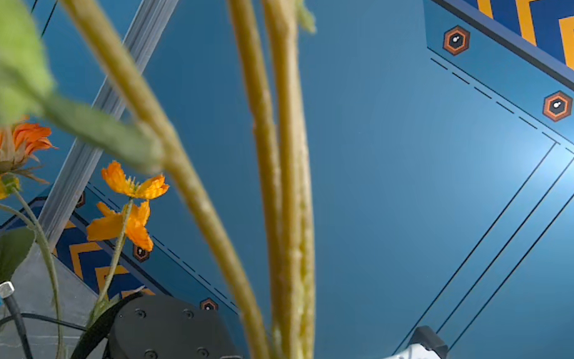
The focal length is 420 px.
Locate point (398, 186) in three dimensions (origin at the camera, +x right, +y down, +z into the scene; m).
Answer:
(0.205, 0.015, 0.782)

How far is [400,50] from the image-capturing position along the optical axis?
30.64 inches

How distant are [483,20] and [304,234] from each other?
0.79 meters

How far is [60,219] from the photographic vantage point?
0.95 m

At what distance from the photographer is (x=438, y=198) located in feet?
2.51

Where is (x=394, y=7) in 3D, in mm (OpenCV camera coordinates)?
(191, -285, 780)

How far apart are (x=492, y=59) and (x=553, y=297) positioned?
0.40 m

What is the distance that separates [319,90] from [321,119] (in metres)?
0.05

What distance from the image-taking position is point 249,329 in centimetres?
8.2

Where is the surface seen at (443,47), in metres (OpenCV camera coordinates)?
(0.274, -0.213, 0.760)

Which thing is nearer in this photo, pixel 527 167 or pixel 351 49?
pixel 527 167

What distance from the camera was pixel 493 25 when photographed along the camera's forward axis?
0.74 metres

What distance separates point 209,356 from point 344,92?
65.6 cm

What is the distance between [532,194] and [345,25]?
1.417 ft

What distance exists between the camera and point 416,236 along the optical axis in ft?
2.54

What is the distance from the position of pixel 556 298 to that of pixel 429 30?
0.49 meters

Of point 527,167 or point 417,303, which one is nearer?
point 527,167

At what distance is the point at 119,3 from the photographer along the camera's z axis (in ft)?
2.69

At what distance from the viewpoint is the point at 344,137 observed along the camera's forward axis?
80.6 cm

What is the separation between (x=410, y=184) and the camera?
77.6 centimetres
